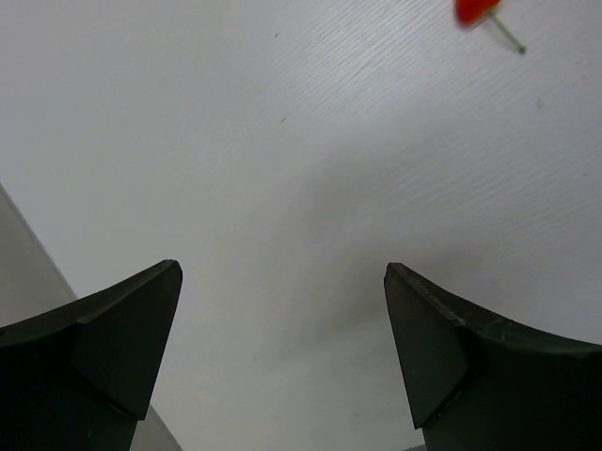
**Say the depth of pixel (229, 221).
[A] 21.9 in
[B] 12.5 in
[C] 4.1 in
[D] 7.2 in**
[B]

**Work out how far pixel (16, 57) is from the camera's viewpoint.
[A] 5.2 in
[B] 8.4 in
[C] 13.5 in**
[C]

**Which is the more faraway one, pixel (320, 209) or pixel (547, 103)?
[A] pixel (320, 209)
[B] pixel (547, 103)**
[A]

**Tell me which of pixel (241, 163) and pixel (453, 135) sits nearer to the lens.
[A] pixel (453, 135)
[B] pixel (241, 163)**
[A]

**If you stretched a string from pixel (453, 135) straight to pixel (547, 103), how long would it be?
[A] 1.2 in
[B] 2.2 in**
[B]

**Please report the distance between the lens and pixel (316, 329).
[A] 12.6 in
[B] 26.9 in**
[A]

